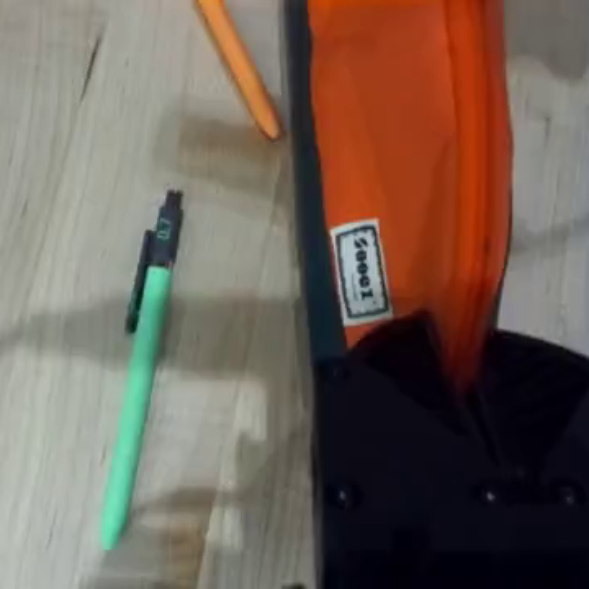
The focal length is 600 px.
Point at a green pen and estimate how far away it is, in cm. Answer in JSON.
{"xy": [146, 316], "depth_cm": 24.4}
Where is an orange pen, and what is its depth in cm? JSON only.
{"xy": [251, 74], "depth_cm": 26.2}
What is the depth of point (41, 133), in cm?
25.7
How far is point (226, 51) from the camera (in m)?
0.26
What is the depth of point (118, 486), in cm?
23.5
